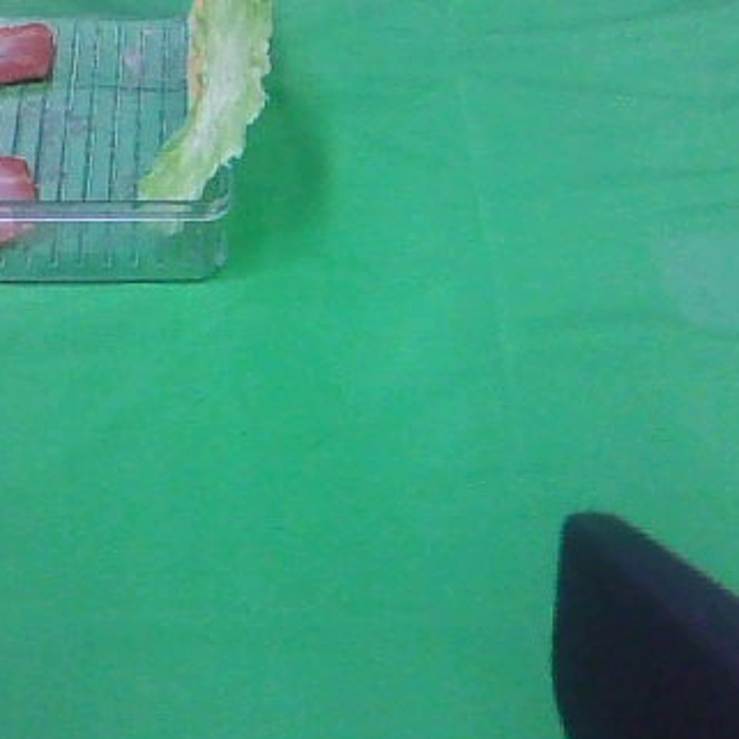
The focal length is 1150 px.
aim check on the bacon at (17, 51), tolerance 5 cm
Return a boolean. false
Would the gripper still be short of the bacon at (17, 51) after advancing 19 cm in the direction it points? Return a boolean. true
